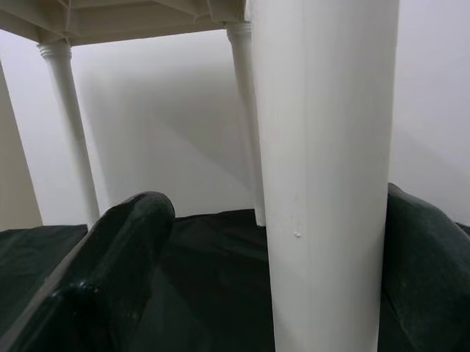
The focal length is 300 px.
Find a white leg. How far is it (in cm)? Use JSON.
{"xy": [324, 53], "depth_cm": 6.1}
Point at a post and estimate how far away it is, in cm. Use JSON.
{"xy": [56, 53], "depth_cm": 36.5}
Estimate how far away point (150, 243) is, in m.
0.075
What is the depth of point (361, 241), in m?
0.070
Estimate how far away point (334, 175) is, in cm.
6.6
